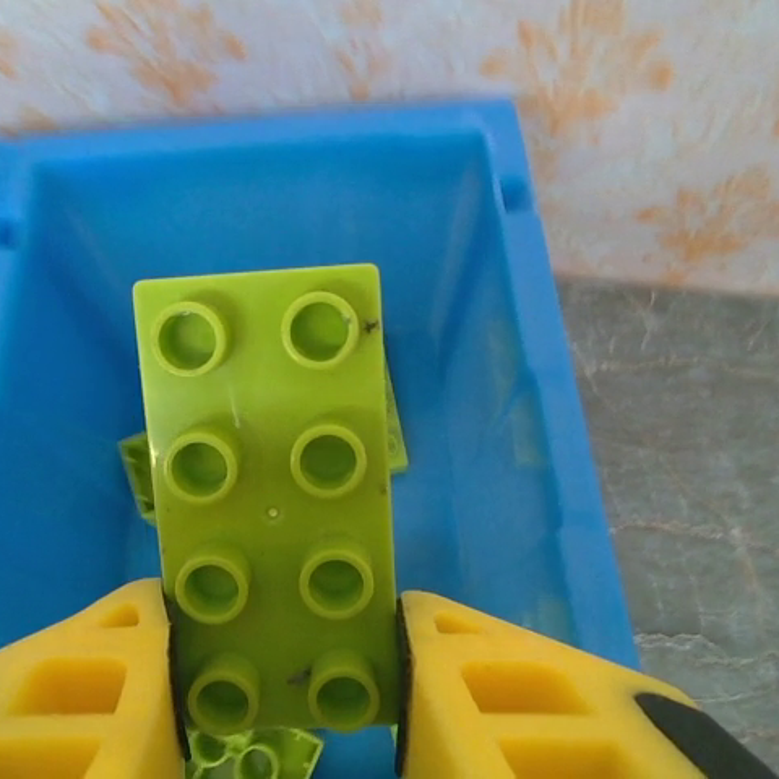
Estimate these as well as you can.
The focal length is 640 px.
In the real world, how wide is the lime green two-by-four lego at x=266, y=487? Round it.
3 centimeters
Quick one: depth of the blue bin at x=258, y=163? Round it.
19 centimeters
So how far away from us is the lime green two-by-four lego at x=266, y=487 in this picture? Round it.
8 centimeters
